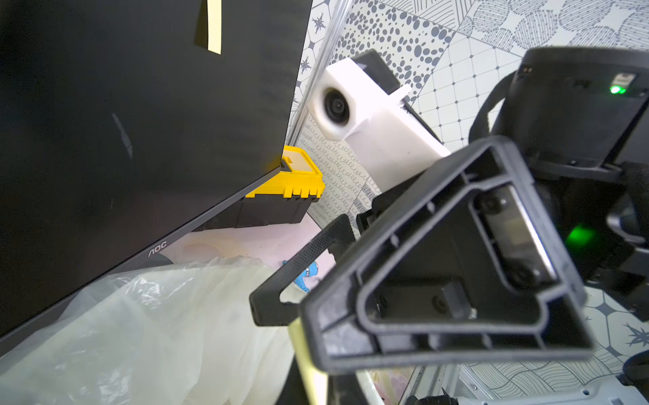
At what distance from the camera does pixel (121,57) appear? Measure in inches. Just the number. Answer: 6.5
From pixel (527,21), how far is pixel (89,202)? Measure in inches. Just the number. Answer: 29.0
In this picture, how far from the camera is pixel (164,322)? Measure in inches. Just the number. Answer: 6.2
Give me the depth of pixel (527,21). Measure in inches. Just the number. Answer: 17.7
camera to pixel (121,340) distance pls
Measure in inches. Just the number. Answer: 5.3
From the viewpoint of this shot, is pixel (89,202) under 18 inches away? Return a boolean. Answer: True
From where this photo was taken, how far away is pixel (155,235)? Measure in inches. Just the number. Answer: 10.5
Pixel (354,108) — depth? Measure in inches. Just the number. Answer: 4.1
